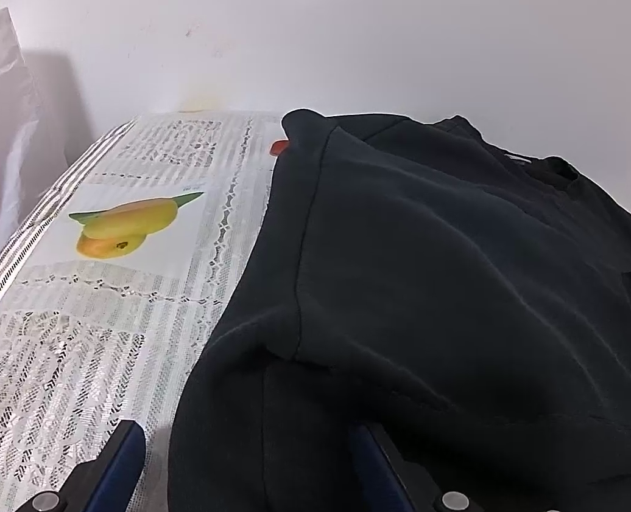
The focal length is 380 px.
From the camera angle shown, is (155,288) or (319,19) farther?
(319,19)

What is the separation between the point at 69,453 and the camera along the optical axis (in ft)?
0.313

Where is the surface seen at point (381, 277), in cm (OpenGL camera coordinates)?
(2.8, -0.9, -15.8)

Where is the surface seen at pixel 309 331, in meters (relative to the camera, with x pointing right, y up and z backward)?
(-0.002, -0.026, -0.127)

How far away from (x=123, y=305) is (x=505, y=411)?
16.9 cm

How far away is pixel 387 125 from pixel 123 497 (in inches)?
12.53

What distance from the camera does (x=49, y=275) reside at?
0.160 metres

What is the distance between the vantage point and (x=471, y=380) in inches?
5.04

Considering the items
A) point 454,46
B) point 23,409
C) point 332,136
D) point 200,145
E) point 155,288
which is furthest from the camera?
point 454,46

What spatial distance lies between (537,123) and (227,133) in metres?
0.375

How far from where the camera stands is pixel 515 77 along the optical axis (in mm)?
363

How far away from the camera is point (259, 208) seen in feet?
0.755

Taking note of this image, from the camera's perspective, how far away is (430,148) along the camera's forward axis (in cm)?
30.6

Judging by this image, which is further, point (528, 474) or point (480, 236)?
point (480, 236)

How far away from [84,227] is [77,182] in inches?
2.88

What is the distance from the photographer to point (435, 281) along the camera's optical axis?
0.523 feet

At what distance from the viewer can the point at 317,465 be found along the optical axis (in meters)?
0.101
